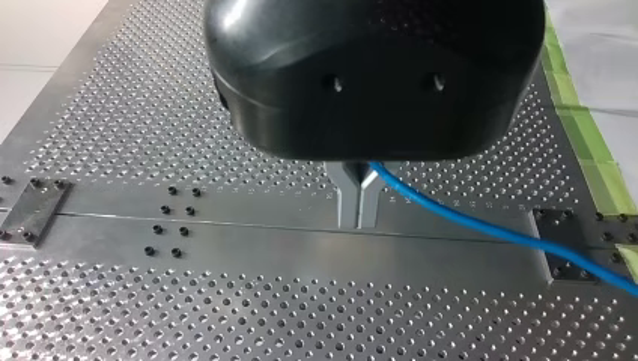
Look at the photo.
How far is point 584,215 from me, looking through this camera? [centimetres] approximately 56.4 centimetres
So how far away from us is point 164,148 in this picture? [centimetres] approximately 62.6 centimetres
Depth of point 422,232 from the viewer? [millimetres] approximately 543 millimetres
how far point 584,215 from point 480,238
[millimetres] approximately 140 millimetres
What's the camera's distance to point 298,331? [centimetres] approximately 46.0 centimetres
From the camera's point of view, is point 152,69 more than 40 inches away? no
